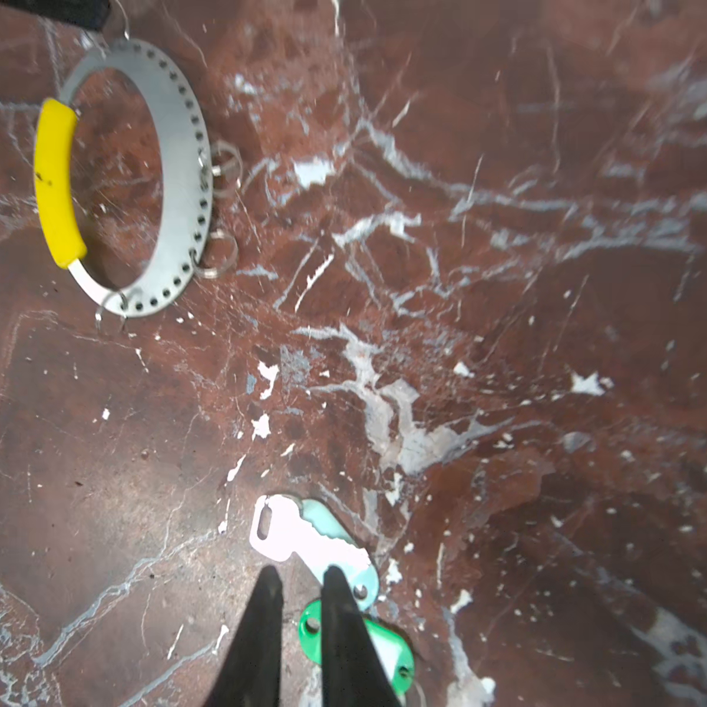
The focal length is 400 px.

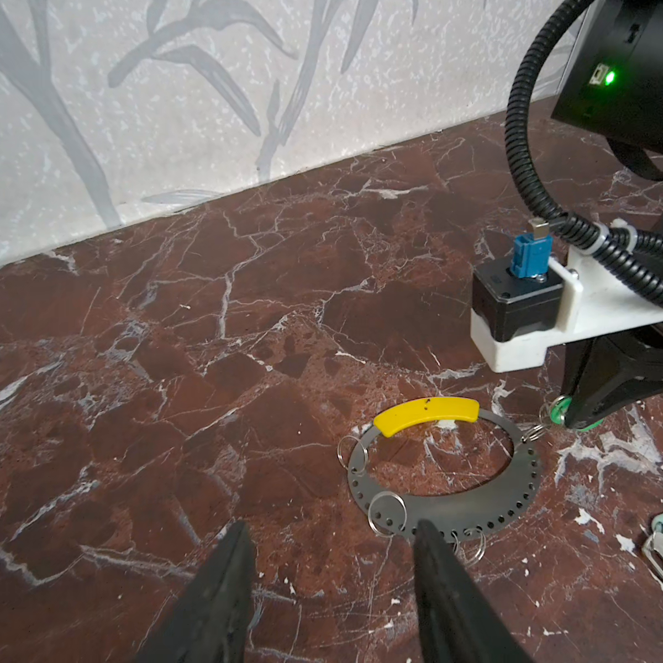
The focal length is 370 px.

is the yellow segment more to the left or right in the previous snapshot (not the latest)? left
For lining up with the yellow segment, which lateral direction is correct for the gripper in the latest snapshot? right
